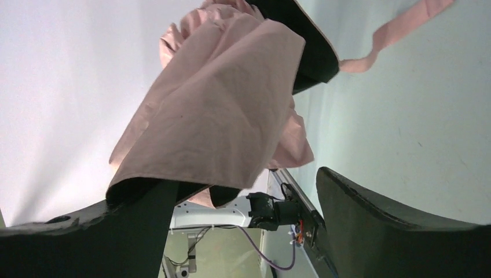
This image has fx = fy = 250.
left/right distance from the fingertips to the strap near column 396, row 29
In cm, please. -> Best guess: 20.3 centimeters to the right.
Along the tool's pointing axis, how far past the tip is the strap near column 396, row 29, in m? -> 0.248 meters from the fingertips.
